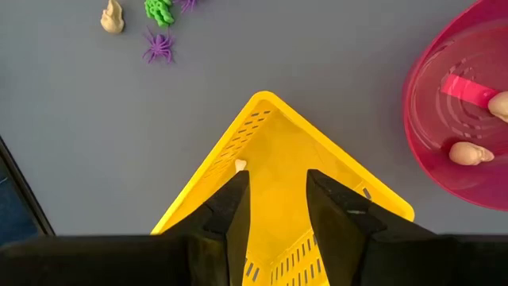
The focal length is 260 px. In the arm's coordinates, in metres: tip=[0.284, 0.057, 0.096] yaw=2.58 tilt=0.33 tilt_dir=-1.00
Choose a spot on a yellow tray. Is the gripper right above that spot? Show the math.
Yellow tray: pixel (271, 138)
Going straight down, the gripper lands at: (303, 139)
Error right in the picture ≈ -0.026 m
Error up in the picture ≈ -0.001 m
Picture right, in the arm's axes = (cos(yaw), sin(yaw)) = (cos(2.58), sin(2.58)) = (-0.846, 0.533)
Picture up, in the arm's axes = (-sin(yaw), cos(yaw)) = (-0.533, -0.846)
Move = error right × picture right + error up × picture up = -0.026 × (-0.846, 0.533) + (-0.001) × (-0.533, -0.846) = (0.023, -0.013) m
New position = tip + move = (0.284, 0.057) + (0.023, -0.013) = (0.307, 0.044) m
Distance to move = √(0.023² + (-0.013)²) = 0.026 m
Lined up (within 0.02 m)? 0.026 ≥ 0.02, so no
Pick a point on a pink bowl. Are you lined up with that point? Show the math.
Pink bowl: pixel (457, 75)
Going straight down, the gripper lands at: (303, 139)
Error right in the picture ≈ 0.095 m
Error up in the picture ≈ 0.048 m
Picture right, in the arm's axes = (cos(yaw), sin(yaw)) = (cos(2.58), sin(2.58)) = (-0.846, 0.533)
Picture up, in the arm's axes = (-sin(yaw), cos(yaw)) = (-0.533, -0.846)
Move = error right × picture right + error up × picture up = 0.095 × (-0.846, 0.533) + 0.048 × (-0.533, -0.846) = (-0.106, 0.010) m
New position = tip + move = (0.284, 0.057) + (-0.106, 0.010) = (0.178, 0.067) m
Distance to move = √((-0.106)² + 0.010²) = 0.106 m
Lined up (within 0.02 m)? 0.106 ≥ 0.02, so no
